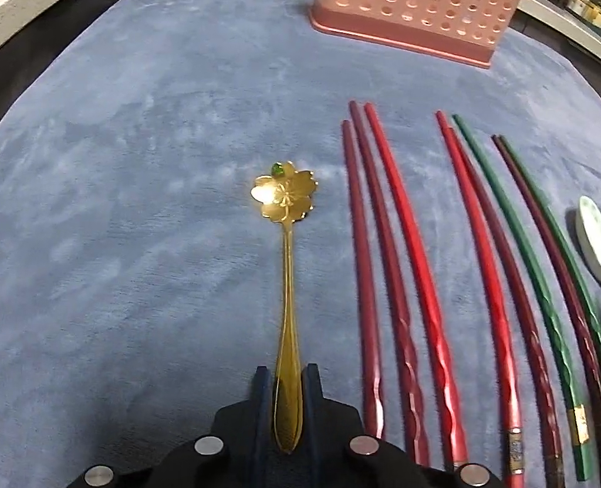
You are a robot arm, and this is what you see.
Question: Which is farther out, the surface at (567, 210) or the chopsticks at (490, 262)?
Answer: The surface at (567, 210).

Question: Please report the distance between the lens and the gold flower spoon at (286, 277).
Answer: 146 millimetres.

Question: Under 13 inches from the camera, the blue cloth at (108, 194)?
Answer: Yes.

